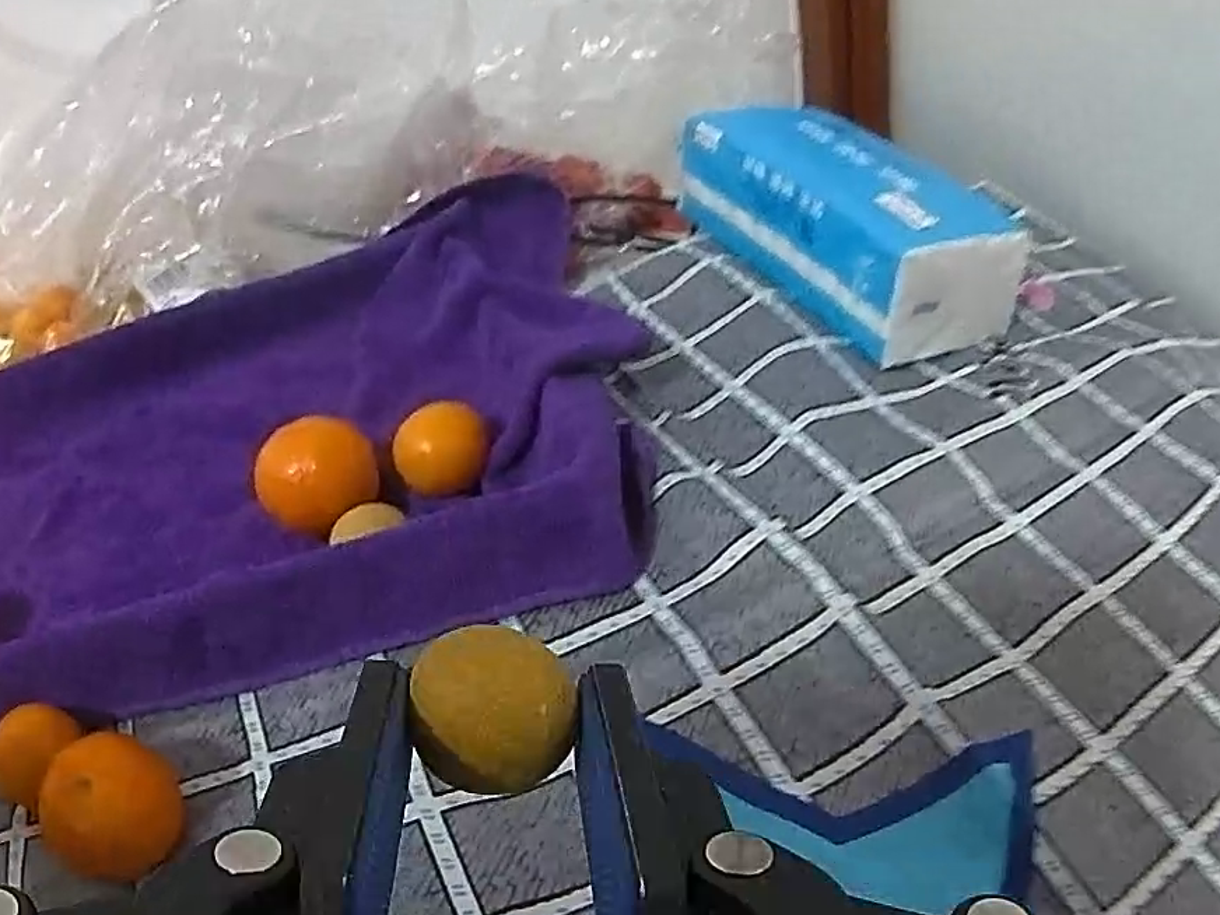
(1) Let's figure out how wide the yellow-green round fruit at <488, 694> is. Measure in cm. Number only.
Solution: 2.1
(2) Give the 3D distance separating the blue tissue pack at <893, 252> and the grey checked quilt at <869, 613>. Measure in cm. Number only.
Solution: 14.2
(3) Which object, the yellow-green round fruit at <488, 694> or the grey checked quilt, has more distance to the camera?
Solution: grey checked quilt
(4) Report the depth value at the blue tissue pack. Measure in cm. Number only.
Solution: 28.7
